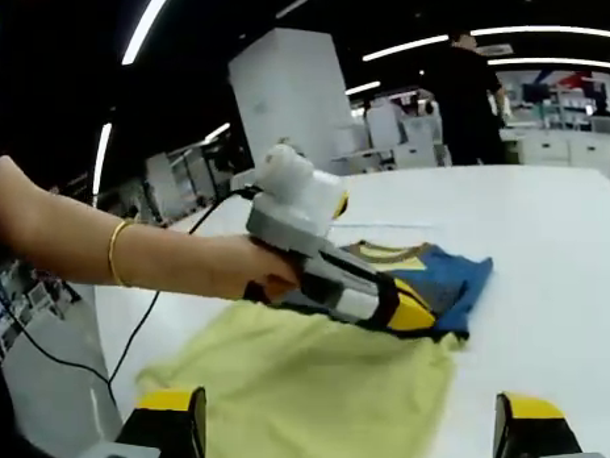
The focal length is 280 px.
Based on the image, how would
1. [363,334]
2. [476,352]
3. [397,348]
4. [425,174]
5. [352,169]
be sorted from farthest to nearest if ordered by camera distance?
1. [352,169]
2. [425,174]
3. [363,334]
4. [397,348]
5. [476,352]

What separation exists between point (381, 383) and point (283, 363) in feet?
0.361

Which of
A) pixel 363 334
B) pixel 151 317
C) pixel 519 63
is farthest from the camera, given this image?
pixel 519 63

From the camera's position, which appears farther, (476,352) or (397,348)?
(397,348)

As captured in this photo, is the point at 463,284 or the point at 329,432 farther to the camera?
the point at 463,284

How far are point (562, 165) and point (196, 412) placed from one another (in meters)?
2.447

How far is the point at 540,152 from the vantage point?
152.1 cm

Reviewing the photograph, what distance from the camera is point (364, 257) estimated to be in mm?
443

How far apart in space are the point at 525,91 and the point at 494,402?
21.584 feet

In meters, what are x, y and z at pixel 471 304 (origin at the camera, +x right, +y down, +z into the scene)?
(0.173, 0.077, 0.248)

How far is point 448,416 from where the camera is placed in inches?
5.99

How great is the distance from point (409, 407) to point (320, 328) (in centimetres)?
15.3

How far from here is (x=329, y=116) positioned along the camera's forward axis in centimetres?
322.7

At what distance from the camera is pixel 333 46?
3.223m

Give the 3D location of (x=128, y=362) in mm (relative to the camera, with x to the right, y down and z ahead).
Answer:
(-306, 206, 361)

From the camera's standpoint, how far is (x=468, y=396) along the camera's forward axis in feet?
0.528

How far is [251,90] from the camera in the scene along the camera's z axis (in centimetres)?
313.4

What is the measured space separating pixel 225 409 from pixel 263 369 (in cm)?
6.3

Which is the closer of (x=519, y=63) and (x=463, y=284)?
(x=463, y=284)

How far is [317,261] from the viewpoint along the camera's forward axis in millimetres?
218

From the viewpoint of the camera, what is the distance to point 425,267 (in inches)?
14.01

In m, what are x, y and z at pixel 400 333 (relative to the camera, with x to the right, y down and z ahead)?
(0.095, 0.105, 0.257)

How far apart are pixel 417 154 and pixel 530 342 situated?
235.2cm
